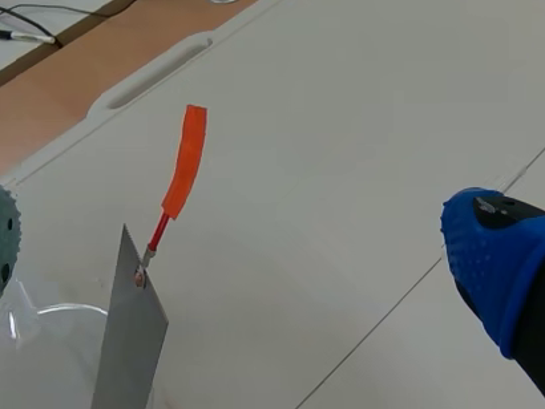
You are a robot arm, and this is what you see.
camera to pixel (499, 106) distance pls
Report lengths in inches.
I'd estimate 13.8in.
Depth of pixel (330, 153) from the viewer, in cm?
Roughly 35.3cm from the viewpoint.
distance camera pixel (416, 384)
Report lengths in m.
Close to 0.263m.
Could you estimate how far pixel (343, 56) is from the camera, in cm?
Looks like 40.2cm.
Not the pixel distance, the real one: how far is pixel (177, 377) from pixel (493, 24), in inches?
Around 13.5in.
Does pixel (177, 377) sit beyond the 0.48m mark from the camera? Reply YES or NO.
NO
